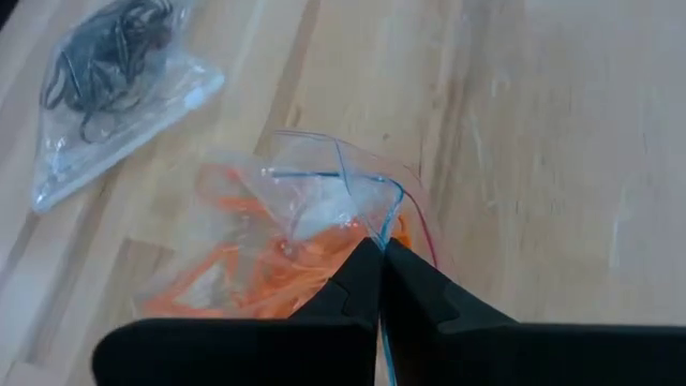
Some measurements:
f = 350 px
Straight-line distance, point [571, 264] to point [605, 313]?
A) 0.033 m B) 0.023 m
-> B) 0.023 m
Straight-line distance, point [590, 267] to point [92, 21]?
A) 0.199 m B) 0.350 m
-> B) 0.350 m
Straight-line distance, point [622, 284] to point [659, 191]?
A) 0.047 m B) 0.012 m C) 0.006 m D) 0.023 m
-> A) 0.047 m
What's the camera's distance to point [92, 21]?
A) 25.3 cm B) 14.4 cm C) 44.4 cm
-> A) 25.3 cm
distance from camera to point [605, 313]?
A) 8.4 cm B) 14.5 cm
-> B) 14.5 cm
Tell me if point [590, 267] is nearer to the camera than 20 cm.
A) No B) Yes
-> B) Yes
